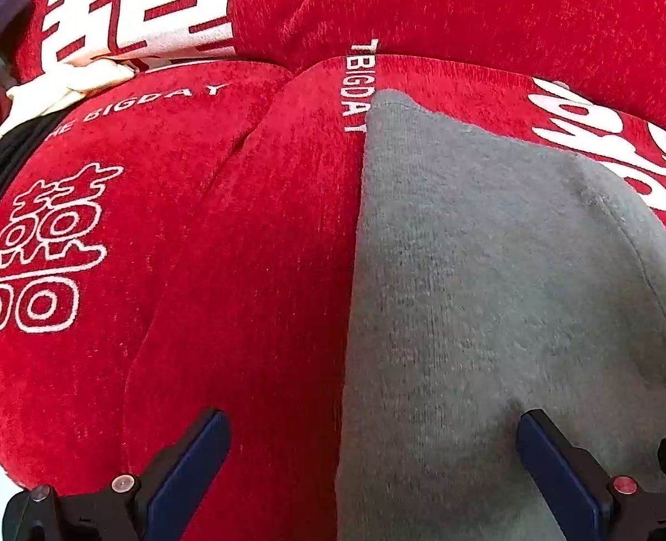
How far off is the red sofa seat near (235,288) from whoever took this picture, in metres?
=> Estimated at 0.201 metres.
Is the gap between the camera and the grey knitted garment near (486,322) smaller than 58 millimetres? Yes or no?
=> no
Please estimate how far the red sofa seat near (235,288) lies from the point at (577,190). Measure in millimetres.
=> 216 millimetres
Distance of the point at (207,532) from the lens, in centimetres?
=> 14.1 centimetres.
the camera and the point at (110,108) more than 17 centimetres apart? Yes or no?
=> yes
